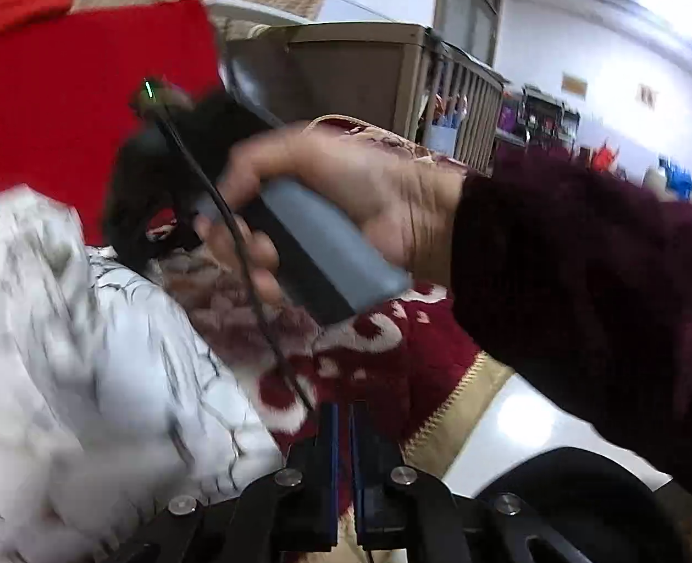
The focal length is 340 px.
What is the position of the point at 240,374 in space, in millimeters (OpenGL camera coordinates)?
(-75, -65, -224)

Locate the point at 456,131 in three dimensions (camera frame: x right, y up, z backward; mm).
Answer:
(429, 594, -1181)

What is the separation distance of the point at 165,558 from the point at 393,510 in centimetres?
5.1

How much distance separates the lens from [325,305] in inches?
5.02

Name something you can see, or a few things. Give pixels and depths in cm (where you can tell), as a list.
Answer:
- large white quilted garment [37,357]
- beige cabinet [356,71]: 82.2 cm
- maroon-and-cream floral blanket [383,340]: 27.7 cm
- red cloth [37,98]

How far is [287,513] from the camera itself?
6.3 cm

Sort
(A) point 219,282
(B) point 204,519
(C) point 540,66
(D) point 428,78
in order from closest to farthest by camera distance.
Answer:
(B) point 204,519 → (A) point 219,282 → (D) point 428,78 → (C) point 540,66

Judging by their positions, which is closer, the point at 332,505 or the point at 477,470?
the point at 332,505

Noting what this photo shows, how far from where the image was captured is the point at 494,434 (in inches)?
9.46

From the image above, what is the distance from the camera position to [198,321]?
10.65 inches

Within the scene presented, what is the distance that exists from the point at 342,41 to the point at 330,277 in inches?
38.02

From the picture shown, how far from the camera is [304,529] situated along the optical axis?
0.190 ft

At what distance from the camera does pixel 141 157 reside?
0.140 metres

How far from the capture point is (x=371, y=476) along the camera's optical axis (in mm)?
75

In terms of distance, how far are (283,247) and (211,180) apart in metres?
0.058

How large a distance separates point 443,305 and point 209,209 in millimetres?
256

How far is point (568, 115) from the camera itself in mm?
2898

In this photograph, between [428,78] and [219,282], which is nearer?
[219,282]
